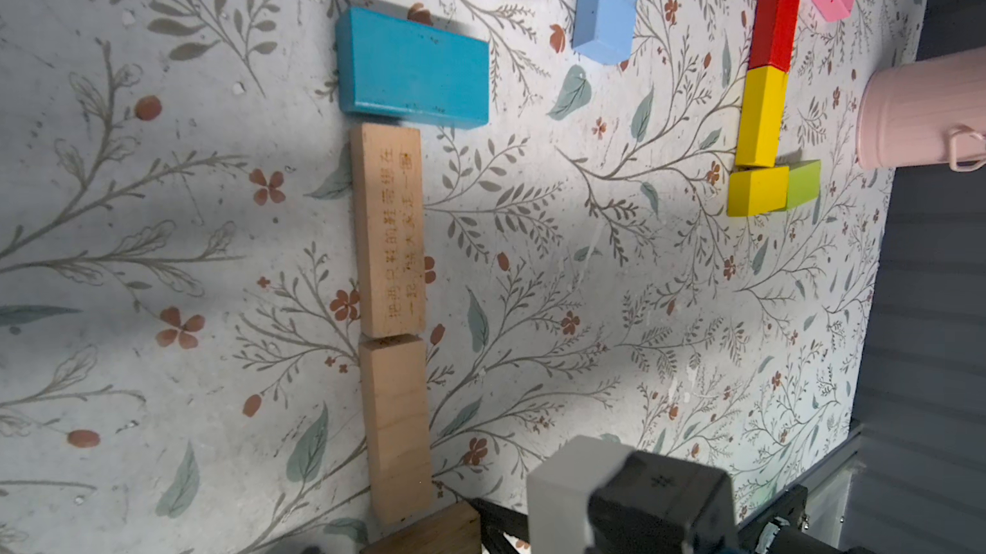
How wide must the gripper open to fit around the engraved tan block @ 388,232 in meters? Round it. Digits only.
0.03

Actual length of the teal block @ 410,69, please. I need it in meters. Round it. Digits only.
0.06

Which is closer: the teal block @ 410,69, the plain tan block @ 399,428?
teal block

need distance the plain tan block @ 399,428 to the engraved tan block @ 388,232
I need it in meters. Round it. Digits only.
0.08

